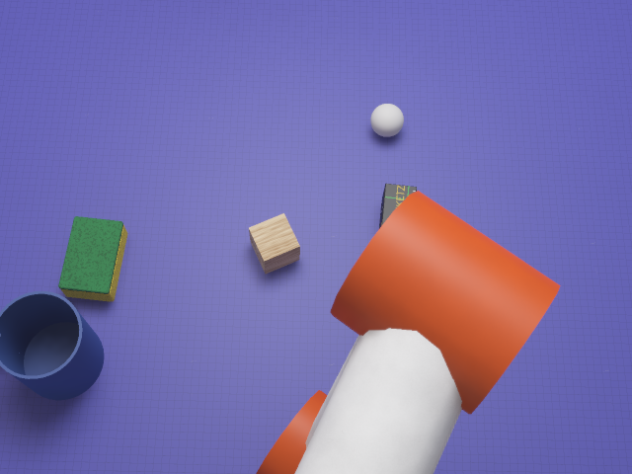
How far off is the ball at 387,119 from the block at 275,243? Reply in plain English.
The distance separating the block at 275,243 and the ball at 387,119 is roughly 8.1 inches.
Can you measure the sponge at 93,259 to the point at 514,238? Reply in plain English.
The distance from the sponge at 93,259 to the point at 514,238 is 18.9 inches.
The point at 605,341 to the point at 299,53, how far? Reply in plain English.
The direct distance between the point at 605,341 and the point at 299,53 works out to 19.9 inches.
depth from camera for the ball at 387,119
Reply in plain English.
Measured from the camera, the ball at 387,119 is 40.4 inches away.
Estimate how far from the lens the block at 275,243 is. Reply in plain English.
The block at 275,243 is at a depth of 37.7 inches.
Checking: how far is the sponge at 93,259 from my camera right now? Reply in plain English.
In this image, the depth of the sponge at 93,259 is roughly 37.6 inches.
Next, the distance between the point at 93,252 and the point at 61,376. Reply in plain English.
The distance separating the point at 93,252 and the point at 61,376 is roughly 6.2 inches.
